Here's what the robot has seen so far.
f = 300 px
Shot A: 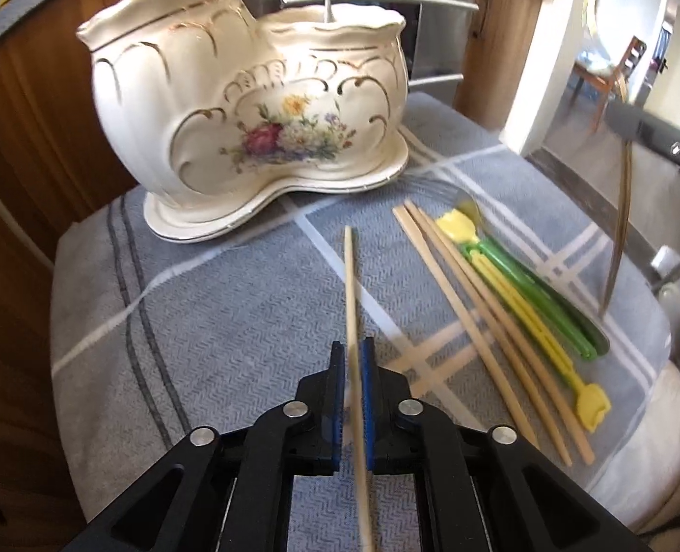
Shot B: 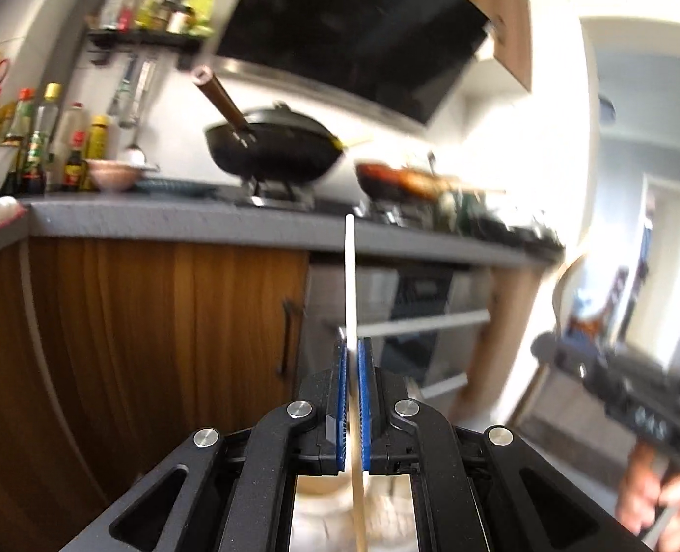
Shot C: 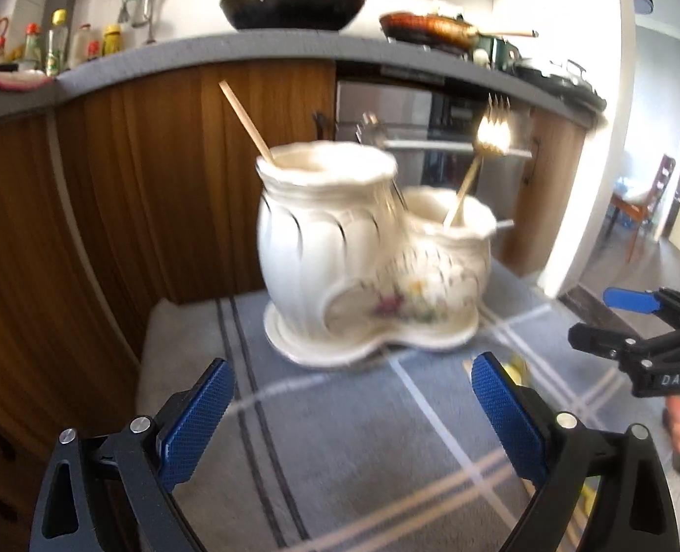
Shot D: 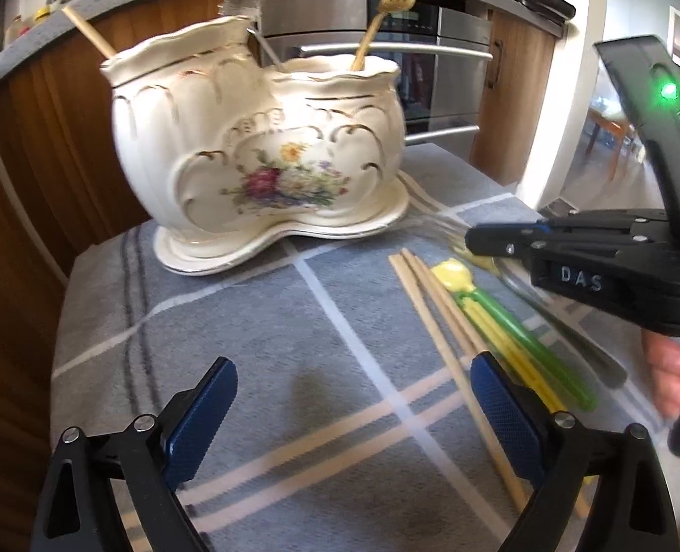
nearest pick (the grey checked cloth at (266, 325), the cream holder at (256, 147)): cream holder
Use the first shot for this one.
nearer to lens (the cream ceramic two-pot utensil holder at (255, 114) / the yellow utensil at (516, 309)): cream ceramic two-pot utensil holder
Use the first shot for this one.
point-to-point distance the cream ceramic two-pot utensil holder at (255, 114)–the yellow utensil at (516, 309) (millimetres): 170
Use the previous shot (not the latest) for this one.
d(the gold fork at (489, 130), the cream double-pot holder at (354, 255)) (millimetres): 182
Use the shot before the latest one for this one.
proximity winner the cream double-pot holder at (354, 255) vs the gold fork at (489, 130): cream double-pot holder
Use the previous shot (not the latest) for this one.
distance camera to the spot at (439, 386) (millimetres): 221
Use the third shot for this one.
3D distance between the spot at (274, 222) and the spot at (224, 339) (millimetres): 134
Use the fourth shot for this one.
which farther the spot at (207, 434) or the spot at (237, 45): spot at (237, 45)
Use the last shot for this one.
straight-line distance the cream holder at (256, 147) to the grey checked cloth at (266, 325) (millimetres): 97
